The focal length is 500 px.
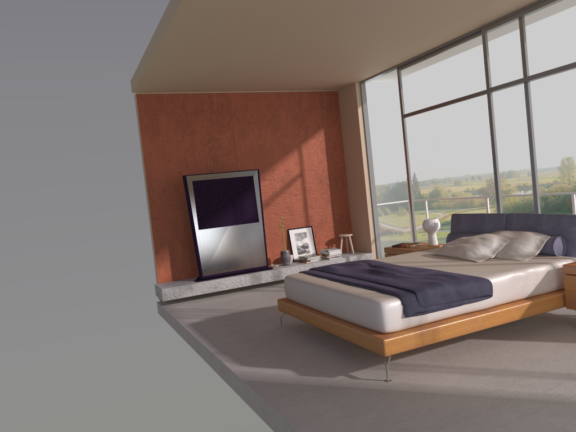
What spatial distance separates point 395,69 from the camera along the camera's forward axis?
760cm

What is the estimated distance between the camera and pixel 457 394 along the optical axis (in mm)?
3282

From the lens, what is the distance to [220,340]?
514 centimetres

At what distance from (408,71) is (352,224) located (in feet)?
9.02

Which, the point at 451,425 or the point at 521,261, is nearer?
the point at 451,425

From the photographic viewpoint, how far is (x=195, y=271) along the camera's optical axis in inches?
308

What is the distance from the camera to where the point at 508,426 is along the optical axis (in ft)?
9.19

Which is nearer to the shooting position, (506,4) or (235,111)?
(506,4)

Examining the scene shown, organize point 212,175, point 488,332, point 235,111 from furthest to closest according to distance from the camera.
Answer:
point 235,111 > point 212,175 > point 488,332

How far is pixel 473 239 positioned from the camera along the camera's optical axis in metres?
5.19

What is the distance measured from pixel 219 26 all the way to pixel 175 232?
3.61 metres

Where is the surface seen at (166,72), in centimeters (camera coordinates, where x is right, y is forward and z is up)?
(-158, 651, 187)

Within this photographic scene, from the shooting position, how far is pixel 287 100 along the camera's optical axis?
848 centimetres

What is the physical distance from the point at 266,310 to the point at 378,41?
11.8ft

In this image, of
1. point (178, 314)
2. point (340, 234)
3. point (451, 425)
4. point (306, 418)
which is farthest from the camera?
point (340, 234)

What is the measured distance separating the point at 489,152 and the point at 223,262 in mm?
19582

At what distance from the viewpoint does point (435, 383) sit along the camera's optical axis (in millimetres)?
3479

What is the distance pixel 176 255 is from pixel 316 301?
369cm

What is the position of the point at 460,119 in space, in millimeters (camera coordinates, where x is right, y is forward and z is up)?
(8239, 23839, 4610)

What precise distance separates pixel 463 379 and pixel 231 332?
2634mm

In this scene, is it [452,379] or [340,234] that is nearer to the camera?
[452,379]

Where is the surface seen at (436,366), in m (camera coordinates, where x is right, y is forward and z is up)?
(1.13, 3.80, -1.15)

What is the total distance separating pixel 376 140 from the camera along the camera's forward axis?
2495cm
